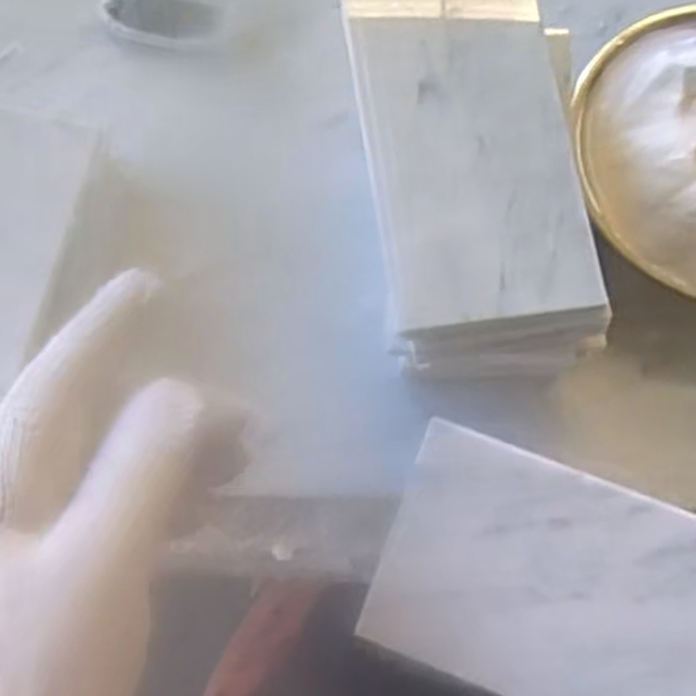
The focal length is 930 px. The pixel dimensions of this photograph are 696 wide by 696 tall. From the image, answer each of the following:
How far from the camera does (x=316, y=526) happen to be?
0.432m

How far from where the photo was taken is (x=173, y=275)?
451mm

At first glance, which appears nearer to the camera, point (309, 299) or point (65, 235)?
point (65, 235)

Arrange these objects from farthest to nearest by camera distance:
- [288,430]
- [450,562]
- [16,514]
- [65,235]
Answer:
1. [288,430]
2. [65,235]
3. [450,562]
4. [16,514]

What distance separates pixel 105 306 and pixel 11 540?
74 millimetres

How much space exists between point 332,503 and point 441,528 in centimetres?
12.7

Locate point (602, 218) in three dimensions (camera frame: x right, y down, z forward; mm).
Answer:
(116, -59, 422)

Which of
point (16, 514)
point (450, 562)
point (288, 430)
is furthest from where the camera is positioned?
point (288, 430)

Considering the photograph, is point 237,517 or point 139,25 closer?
point 237,517

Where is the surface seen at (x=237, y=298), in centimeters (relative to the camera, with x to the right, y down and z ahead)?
(-5.4, -2.5, 45.3)

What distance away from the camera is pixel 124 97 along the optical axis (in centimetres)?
47.3

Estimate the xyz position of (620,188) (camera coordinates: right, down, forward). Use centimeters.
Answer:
(12.3, -7.2, 41.8)

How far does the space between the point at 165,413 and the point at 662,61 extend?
0.299m

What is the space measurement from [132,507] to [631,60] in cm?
31.4

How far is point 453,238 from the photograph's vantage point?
0.338 metres

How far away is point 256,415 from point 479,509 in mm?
155

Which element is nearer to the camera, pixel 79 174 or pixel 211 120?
pixel 79 174

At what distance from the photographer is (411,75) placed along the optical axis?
350mm

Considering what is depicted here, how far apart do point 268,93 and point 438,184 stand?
0.169m

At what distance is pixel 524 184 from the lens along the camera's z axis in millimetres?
340

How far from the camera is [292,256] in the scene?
1.511ft

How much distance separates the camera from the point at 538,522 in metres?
0.310

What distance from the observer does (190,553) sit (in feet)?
1.409
